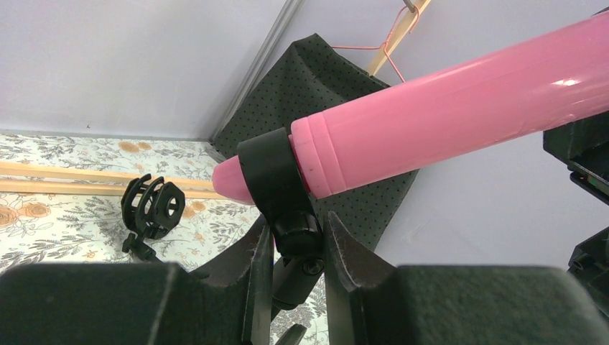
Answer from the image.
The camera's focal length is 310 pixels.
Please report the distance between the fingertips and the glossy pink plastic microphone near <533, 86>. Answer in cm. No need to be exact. ~11 cm
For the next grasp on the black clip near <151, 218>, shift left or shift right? left
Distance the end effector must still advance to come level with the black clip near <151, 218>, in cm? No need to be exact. ~16 cm
